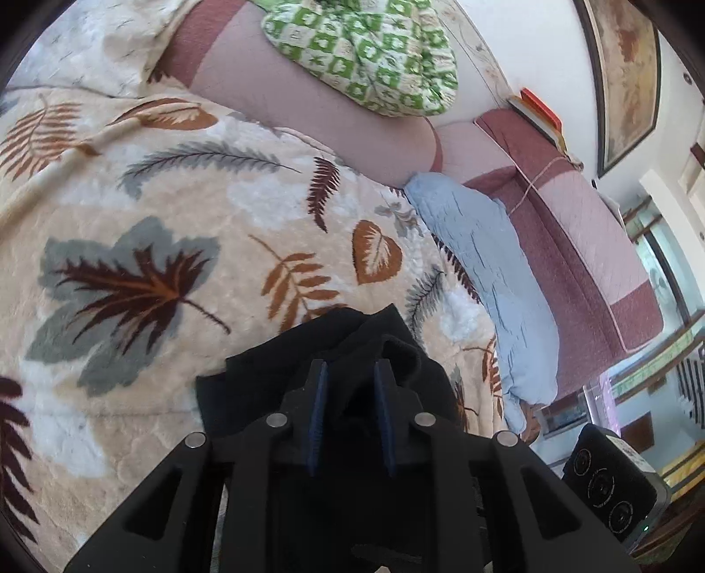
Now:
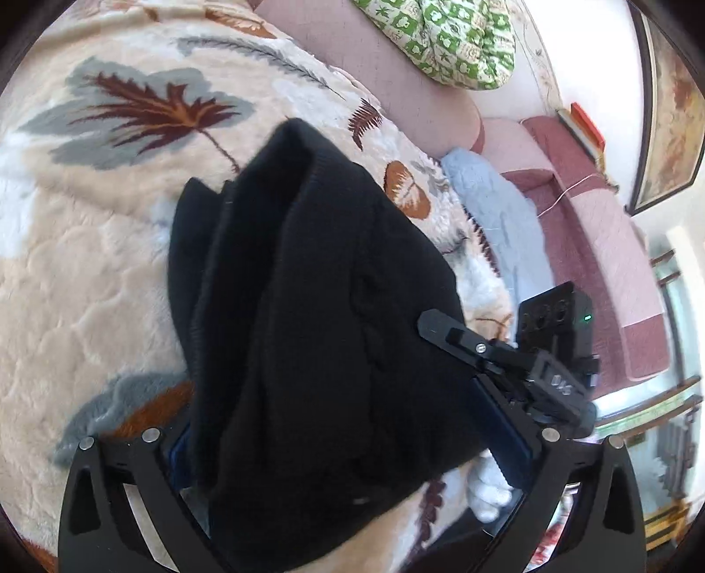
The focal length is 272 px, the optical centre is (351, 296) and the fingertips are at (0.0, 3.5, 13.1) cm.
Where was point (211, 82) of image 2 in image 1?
[172, 228]
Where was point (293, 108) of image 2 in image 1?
[253, 219]
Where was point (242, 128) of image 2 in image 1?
[216, 278]
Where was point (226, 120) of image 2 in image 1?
[200, 275]
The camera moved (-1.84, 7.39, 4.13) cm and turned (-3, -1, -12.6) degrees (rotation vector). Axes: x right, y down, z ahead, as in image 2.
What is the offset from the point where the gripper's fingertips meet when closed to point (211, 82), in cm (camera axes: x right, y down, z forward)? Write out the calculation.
Same point in image 1: (172, 228)
Lens distortion: too large to triangulate
Depth: about 14.4 cm
Right of the camera: about -11.2 cm
Down from the camera: about -17.1 cm
From the fingertips = (right, down, depth) - fingertips = (-11.2, -17.1, 14.4) - (0.0, 3.5, 13.1) = (-11.2, -20.6, 1.3) cm
Would closing now pinch that exact spot? no
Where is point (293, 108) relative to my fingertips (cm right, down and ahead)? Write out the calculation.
Same point in image 1: (253, 219)
Lens distortion: too large to triangulate
Depth: about 22.0 cm
Right of the camera: about -5.8 cm
Down from the camera: about -18.9 cm
From the fingertips = (right, down, depth) - fingertips = (-5.8, -18.9, 22.0) - (0.0, 3.5, 13.1) = (-5.8, -22.4, 8.9) cm
Would closing now pinch that exact spot? no
